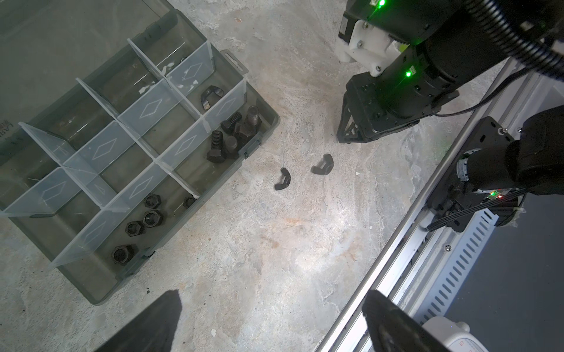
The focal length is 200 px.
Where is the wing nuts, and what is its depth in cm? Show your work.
Location: (325, 167)
Edges: (316, 174), (332, 157)
Apparent span = sqrt((332 - 316)^2 + (174 - 157)^2) = 23 px
True span: about 3.4 cm
Distance = focal length * true span / apparent span = 200 * 3.4 / 23 = 29.6 cm
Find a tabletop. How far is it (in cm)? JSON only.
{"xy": [275, 258], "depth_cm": 28.6}
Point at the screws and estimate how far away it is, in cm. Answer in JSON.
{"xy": [231, 144], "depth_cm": 25.5}
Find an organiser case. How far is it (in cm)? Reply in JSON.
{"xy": [100, 291], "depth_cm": 22.7}
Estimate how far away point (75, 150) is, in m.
0.264
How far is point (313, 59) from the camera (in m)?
0.328
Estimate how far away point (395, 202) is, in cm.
32.2
